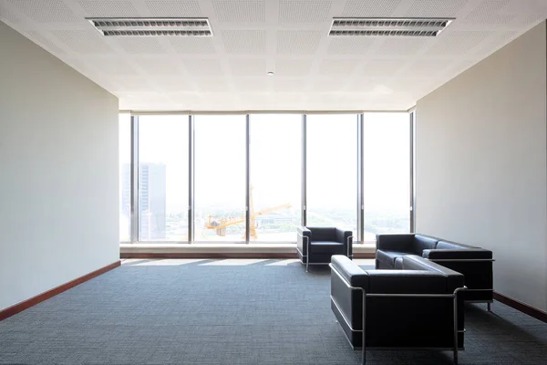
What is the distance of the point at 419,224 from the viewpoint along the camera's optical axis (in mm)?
7789

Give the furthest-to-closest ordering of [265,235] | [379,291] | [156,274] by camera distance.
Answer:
[265,235] > [156,274] > [379,291]

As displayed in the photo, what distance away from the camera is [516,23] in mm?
4309

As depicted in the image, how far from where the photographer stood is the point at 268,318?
4.41m

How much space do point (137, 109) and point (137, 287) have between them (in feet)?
15.2

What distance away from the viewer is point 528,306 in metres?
4.52

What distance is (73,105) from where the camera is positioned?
5.91 meters

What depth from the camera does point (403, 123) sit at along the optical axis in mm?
8922

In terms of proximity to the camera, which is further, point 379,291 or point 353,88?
point 353,88

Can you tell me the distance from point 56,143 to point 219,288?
3288mm

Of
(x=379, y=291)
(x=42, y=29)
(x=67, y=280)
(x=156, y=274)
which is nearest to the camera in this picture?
(x=379, y=291)

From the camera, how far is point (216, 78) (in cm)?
630

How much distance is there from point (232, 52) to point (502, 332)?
4.79 metres

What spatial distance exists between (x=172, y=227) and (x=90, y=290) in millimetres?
3325

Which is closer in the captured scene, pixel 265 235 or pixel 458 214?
pixel 458 214

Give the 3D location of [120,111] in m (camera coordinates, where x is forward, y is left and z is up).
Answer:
(8.78, 3.67, 1.70)

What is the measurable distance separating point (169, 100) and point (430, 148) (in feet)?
18.1

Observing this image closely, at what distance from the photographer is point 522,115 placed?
464cm

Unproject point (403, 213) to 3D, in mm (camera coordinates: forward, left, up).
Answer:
(8875, -3157, -764)

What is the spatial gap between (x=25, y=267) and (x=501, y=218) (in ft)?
21.0

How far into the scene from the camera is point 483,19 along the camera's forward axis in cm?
424

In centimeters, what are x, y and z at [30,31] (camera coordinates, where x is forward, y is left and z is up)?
(455, 303, 188)

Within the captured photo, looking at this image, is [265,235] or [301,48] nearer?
[301,48]
